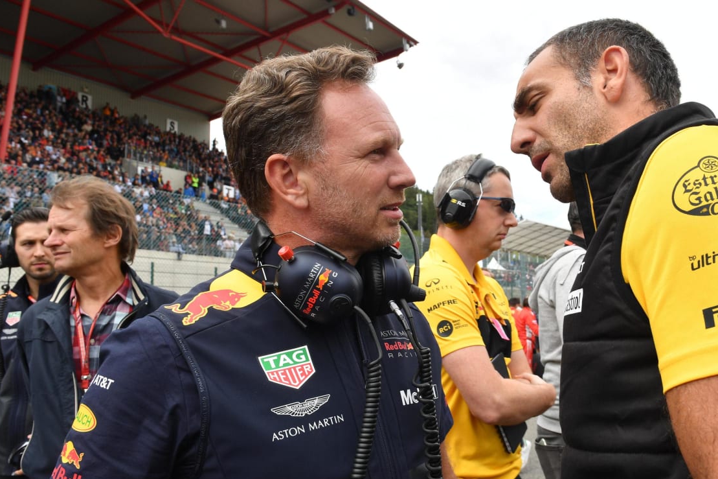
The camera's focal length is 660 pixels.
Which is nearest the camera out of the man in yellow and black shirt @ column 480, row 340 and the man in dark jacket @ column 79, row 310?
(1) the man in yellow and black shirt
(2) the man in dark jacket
(1) the man in yellow and black shirt
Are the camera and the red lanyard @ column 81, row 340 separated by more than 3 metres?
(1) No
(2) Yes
(1) No
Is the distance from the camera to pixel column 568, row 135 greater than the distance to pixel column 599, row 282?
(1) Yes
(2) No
(1) Yes
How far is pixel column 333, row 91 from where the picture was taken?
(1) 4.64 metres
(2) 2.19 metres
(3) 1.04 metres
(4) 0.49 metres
(3) 1.04 metres
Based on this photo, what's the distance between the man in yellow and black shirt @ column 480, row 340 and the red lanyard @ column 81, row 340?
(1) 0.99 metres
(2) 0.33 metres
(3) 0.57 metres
(1) 0.99 metres
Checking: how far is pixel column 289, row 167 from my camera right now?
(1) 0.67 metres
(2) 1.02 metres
(2) 1.02 metres
